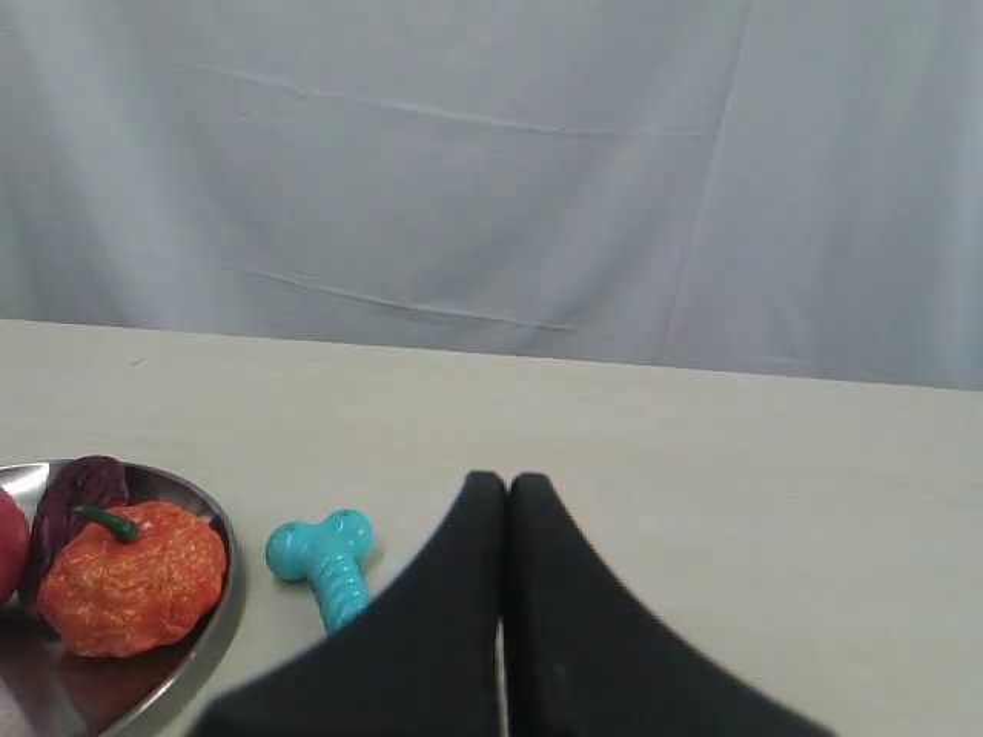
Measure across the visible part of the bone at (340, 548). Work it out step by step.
Physical span ≈ 5.2 cm
Endpoints: (306, 580), (371, 521)
Span in pixels = √((371 − 306)² + (580 − 521)²) = 88 px
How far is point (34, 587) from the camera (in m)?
0.389
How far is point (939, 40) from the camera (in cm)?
87.6
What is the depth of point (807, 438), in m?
0.601
